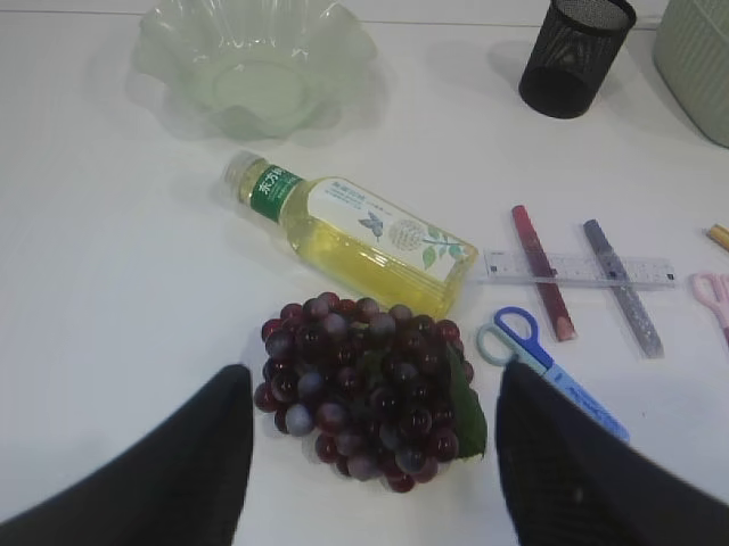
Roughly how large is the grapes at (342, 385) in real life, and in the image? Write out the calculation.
Actual size ≈ 14.0 cm
Endpoints: (263, 368), (483, 417)
Size in pixels = sqrt((483 - 263)^2 + (417 - 368)^2) = 225 px
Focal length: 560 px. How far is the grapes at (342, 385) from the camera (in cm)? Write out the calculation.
Depth = focal length * actual size / size in pixels = 560 * 14.0 / 225 = 34.8 cm
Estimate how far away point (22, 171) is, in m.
0.471
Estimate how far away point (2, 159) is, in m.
0.476
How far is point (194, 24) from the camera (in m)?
0.559
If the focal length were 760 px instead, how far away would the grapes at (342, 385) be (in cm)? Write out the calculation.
Depth = focal length * actual size / size in pixels = 760 * 14.0 / 225 = 47.3 cm
